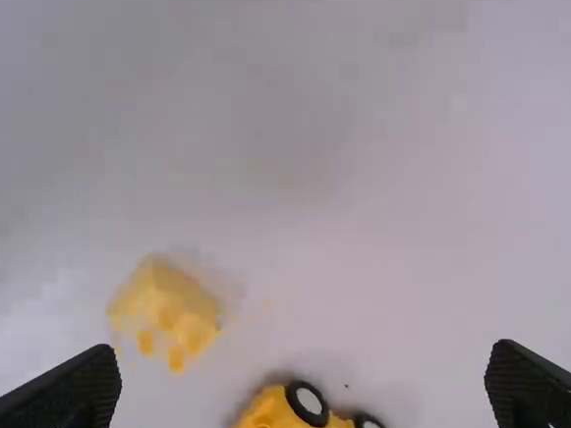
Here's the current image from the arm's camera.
- What depth would a depth sensor at the camera report for the spot at (6, 370)?
A) 8.7 cm B) 20.5 cm C) 13.3 cm D) 5.6 cm
- B
- What depth would a depth sensor at the camera report for the spot at (382, 415)?
A) 23.1 cm B) 6.9 cm C) 12.6 cm D) 42.5 cm
- A
- What depth would a depth sensor at the camera report for the spot at (515, 379)?
A) 15.2 cm B) 2.2 cm C) 4.2 cm D) 8.0 cm
- D
- What depth would a depth sensor at the camera report for the spot at (553, 107)?
A) 18.2 cm B) 46.3 cm C) 29.0 cm
- A
- What depth would a depth sensor at the camera report for the spot at (472, 37)?
A) 17.1 cm B) 6.5 cm C) 10.6 cm
- A
- What depth would a depth sensor at the camera report for the spot at (350, 95)?
A) 5.2 cm B) 17.5 cm C) 9.5 cm
- B
